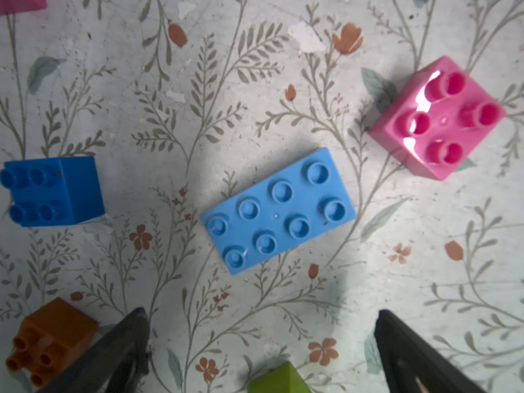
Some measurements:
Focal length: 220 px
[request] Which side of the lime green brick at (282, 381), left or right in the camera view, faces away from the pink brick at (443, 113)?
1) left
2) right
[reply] 1) left
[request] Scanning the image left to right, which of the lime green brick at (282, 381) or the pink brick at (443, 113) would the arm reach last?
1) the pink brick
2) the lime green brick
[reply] 1) the pink brick
